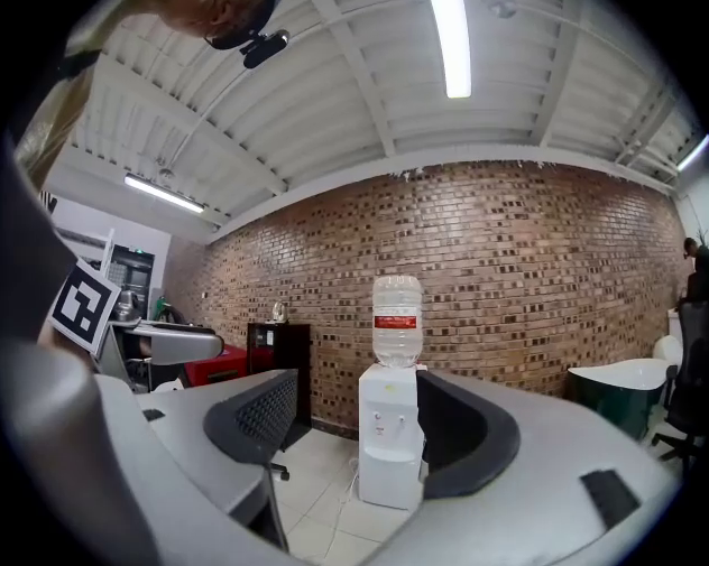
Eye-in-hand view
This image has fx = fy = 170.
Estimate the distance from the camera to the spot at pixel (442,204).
1.24 m.
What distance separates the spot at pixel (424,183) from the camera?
1.32 m.
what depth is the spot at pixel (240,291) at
2.04 m.
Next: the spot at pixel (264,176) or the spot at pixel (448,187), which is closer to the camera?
The spot at pixel (448,187).
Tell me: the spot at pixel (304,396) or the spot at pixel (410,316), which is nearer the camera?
The spot at pixel (410,316).
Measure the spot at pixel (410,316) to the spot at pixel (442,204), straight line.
1.07 m.
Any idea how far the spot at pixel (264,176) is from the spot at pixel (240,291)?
1.52 m.
